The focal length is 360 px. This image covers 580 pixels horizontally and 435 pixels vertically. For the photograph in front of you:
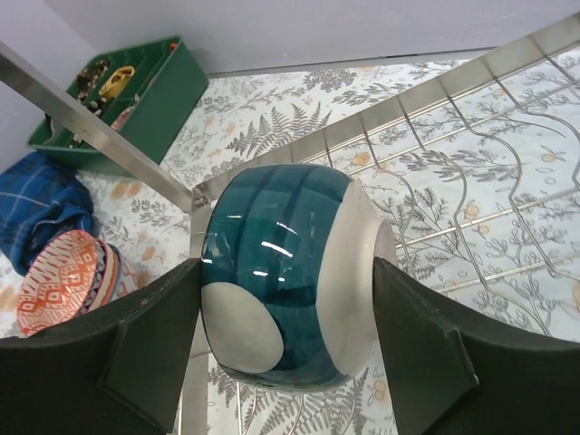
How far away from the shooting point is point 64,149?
1.800 ft

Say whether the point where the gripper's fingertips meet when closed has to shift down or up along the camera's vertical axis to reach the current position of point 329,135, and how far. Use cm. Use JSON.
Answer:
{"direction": "up", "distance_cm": 9.9}

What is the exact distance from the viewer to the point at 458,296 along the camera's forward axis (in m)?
0.270

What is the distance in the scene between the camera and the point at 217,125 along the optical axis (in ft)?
1.763

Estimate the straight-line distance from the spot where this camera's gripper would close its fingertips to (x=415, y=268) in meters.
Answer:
0.182

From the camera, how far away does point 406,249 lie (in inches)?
12.02

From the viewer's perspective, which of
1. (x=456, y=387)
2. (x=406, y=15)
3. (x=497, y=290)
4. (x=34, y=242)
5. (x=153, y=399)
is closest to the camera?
(x=456, y=387)

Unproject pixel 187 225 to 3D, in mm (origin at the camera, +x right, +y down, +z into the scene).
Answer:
(-132, 5, 457)

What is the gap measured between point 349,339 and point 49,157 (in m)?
0.714

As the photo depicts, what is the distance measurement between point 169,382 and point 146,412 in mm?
17

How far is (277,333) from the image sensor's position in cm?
13.4

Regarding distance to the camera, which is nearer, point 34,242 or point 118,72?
point 34,242

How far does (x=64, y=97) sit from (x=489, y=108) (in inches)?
14.30

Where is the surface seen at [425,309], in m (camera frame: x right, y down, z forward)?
(0.035, 0.023, 0.091)

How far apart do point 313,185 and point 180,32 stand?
1.802 ft

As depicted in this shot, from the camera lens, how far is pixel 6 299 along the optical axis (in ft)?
1.890

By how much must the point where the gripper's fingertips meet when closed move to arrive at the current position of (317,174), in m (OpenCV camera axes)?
(0.014, -0.040, 0.010)

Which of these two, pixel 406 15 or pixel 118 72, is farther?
pixel 118 72

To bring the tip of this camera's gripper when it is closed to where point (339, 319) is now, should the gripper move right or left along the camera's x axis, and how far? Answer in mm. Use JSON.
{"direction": "right", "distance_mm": 20}

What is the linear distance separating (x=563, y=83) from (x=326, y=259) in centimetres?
32.3

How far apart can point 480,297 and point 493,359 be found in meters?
0.231

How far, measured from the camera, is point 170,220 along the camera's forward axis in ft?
1.565

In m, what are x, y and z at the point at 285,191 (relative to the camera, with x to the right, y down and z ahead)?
(-0.002, -0.012, 0.148)

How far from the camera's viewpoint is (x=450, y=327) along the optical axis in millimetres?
78

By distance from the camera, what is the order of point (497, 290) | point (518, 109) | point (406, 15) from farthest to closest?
point (406, 15)
point (518, 109)
point (497, 290)

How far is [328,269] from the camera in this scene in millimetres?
134

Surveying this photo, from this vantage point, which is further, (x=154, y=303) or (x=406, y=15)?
(x=406, y=15)
